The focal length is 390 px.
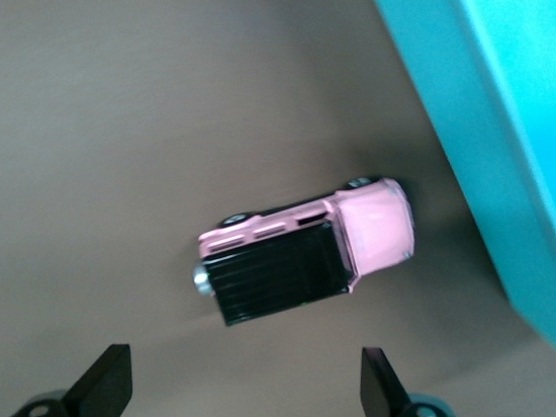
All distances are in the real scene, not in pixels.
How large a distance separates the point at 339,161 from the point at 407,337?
0.14 metres

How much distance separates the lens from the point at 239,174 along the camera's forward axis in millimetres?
249

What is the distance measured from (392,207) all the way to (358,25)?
0.359 feet

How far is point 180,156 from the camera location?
245 millimetres

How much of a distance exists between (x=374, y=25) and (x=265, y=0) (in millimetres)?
66

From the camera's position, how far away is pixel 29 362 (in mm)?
272

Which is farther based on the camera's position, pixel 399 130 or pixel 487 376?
pixel 487 376

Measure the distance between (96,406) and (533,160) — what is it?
17.5 cm

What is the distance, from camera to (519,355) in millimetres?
284

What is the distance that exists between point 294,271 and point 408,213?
2.99 inches

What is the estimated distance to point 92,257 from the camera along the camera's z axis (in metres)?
0.26

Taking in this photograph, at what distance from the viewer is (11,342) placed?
0.27m

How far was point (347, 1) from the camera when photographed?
0.749ft

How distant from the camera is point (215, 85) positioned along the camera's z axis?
236 mm

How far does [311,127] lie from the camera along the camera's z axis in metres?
0.24

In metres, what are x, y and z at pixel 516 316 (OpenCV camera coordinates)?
(0.170, 0.077, 0.277)

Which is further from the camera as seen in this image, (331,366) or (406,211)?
(331,366)

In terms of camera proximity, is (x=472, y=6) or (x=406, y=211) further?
(x=406, y=211)

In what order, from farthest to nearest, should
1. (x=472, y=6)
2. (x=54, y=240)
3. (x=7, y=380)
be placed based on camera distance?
(x=7, y=380), (x=54, y=240), (x=472, y=6)

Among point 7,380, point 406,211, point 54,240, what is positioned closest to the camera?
point 406,211

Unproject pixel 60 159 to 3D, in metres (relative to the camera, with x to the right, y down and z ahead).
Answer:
(-0.136, -0.031, 0.242)

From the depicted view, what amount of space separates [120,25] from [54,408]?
0.668ft

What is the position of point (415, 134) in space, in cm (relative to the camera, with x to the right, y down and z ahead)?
(8.7, -4.7, 24.7)
